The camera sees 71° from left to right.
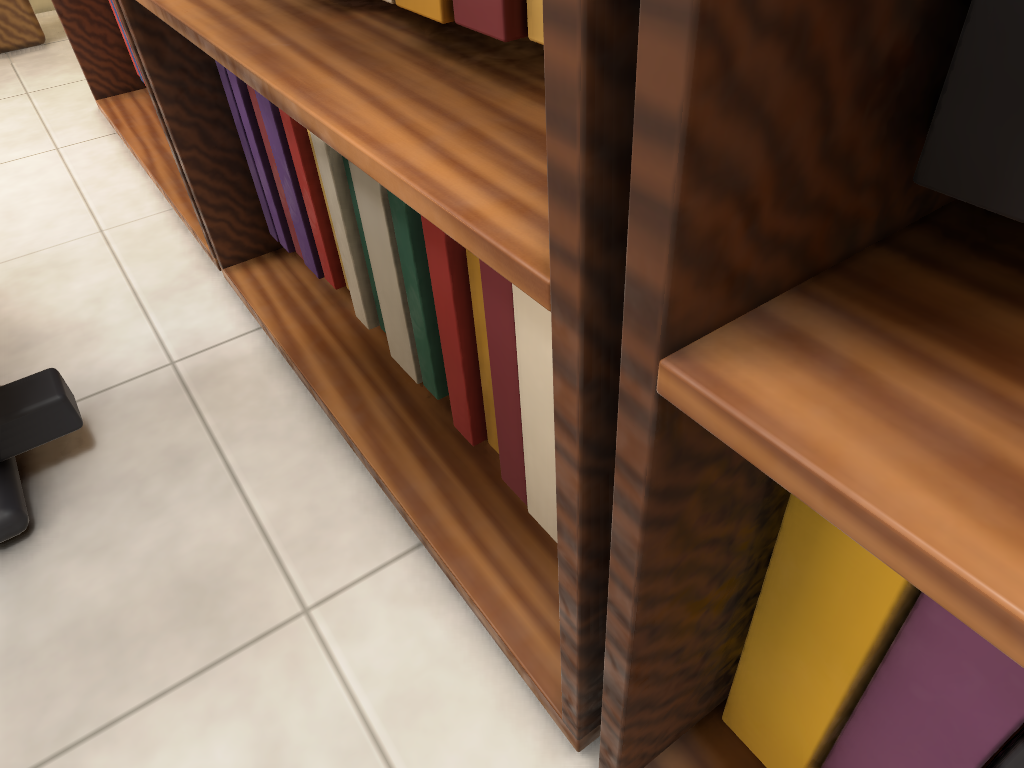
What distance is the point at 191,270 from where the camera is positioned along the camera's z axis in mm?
1523

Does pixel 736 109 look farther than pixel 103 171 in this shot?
No

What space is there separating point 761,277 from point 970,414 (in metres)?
0.107

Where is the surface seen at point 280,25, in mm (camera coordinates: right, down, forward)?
(-259, -401, 802)

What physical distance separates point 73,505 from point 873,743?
104.8 cm

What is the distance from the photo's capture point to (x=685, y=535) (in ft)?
1.504

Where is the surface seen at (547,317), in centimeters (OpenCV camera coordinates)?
(3.1, -5.8, 63.0)

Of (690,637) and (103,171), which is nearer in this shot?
(690,637)

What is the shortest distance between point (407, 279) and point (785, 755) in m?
0.667

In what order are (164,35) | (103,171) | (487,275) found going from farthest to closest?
1. (103,171)
2. (164,35)
3. (487,275)

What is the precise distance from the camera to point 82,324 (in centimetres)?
139.5

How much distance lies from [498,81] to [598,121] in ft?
1.149

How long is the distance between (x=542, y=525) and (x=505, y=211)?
0.496 metres

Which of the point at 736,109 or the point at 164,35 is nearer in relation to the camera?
the point at 736,109

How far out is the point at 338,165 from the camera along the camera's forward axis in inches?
39.34

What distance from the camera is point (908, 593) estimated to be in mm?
433

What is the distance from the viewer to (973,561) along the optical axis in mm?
244

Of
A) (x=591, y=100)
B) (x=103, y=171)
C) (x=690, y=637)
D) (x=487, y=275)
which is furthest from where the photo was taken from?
(x=103, y=171)

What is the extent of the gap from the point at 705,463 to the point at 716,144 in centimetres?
20.3

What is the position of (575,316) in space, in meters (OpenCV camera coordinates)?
(0.034, -0.036, 0.379)

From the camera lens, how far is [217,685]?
2.714ft

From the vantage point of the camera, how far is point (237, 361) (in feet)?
4.196

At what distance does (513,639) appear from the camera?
0.811m
